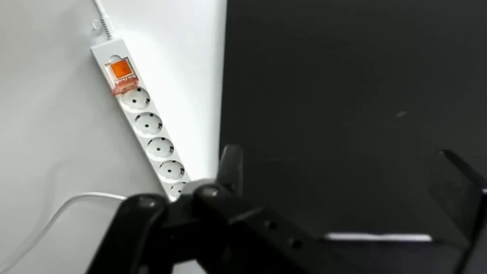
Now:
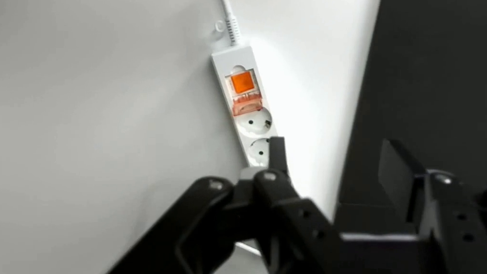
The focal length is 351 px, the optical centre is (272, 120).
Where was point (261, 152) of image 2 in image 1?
[146, 125]
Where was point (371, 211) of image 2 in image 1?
[248, 165]
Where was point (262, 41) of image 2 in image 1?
[136, 35]
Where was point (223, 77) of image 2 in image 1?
[104, 66]
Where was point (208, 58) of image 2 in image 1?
[90, 52]
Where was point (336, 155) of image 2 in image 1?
[212, 123]
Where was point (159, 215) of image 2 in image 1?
[65, 190]
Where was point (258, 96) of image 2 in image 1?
[135, 78]
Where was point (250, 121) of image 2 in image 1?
[134, 100]
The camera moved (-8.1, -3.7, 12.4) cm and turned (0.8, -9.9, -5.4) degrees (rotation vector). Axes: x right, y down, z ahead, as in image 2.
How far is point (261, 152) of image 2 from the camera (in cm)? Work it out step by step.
Same point in image 1: (146, 125)
Lens distortion: small
With the camera's turn undone = (146, 125) rotated by (-0.8, 9.9, 5.4) degrees = (211, 121)
Parallax in x = 211 - 261 = -50 px
Pixels from centre = 211 - 272 = -61 px
Depth = (focal length * move right - pixels from centre * move ahead) / parallax = (351 * (-8.1) - (-61) * 12.4) / (-50) = (-2843.1 - (-756.4)) / (-50) = -2086.7 / (-50) = 41.7 cm
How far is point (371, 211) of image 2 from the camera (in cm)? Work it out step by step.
Same point in image 1: (248, 165)
Lens distortion: small
With the camera's turn undone = (248, 165) rotated by (-0.8, 9.9, 5.4) degrees = (304, 170)
Parallax in x = 304 - 371 = -67 px
Pixels from centre = 304 - 272 = 32 px
Depth = (focal length * move right - pixels from centre * move ahead) / parallax = (351 * (-8.1) - 32 * 12.4) / (-67) = (-2843.1 - 396.8) / (-67) = -3239.9 / (-67) = 48.4 cm
